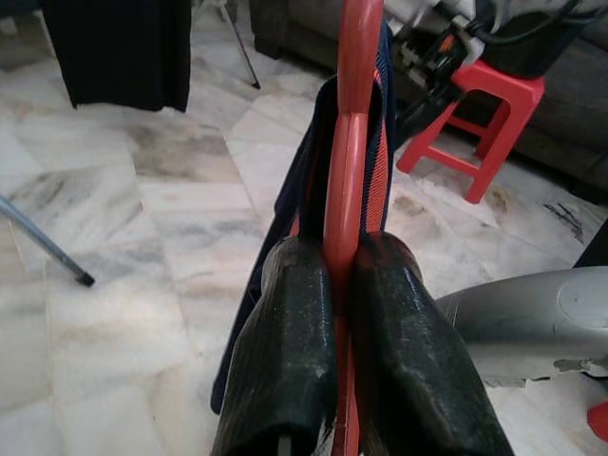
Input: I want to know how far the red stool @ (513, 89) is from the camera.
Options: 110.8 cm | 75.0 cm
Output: 110.8 cm
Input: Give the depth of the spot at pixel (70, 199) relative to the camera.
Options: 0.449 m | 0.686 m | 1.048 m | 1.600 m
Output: 1.048 m
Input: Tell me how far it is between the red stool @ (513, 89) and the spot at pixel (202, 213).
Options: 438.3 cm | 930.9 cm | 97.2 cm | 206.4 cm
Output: 97.2 cm
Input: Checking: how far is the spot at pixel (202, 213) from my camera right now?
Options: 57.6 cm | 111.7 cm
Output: 111.7 cm
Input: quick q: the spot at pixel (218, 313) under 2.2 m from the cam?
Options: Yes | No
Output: Yes
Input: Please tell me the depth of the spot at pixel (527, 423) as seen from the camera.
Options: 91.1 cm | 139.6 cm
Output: 91.1 cm
